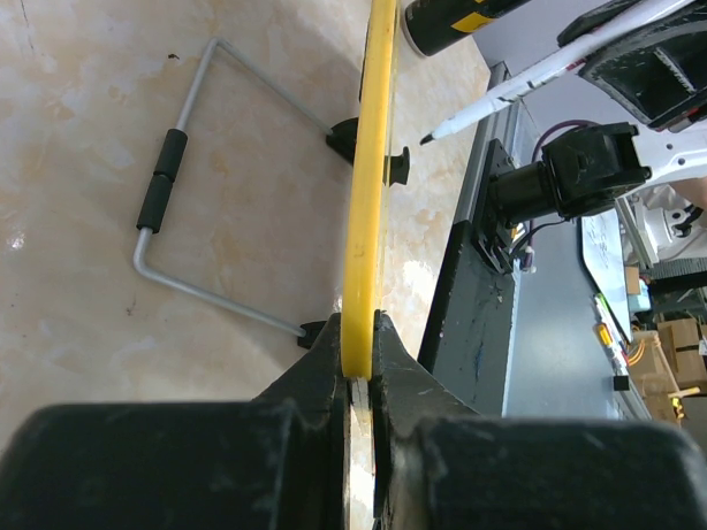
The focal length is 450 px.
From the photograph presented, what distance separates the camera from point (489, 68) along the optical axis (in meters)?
0.73

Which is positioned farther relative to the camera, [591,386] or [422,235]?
[591,386]

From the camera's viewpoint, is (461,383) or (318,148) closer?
(318,148)

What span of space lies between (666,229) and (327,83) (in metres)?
1.41

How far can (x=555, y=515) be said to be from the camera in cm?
3.6

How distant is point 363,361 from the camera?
0.10 m

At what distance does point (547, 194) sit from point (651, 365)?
302.6 centimetres

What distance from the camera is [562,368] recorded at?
0.60m

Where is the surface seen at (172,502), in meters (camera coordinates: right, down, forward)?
(-0.015, 0.020, 0.037)

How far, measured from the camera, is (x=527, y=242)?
601 millimetres

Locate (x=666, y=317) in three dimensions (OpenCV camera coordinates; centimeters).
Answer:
(301.6, 51.1, 425.9)

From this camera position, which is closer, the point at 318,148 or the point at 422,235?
the point at 318,148

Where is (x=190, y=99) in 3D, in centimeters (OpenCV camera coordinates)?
(-8.7, -8.9, 24.0)

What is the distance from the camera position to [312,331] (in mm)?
266

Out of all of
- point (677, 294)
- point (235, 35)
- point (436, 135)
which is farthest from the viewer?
point (677, 294)

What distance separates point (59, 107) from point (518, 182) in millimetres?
441

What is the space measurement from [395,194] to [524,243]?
270mm

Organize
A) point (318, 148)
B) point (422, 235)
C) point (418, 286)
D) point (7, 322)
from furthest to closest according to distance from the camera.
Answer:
1. point (422, 235)
2. point (418, 286)
3. point (318, 148)
4. point (7, 322)

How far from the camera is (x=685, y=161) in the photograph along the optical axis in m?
0.44

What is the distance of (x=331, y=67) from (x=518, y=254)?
1.123 ft

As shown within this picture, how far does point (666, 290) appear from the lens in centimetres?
451.3

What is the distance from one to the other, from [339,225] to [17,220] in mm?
186

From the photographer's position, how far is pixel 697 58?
0.20 meters
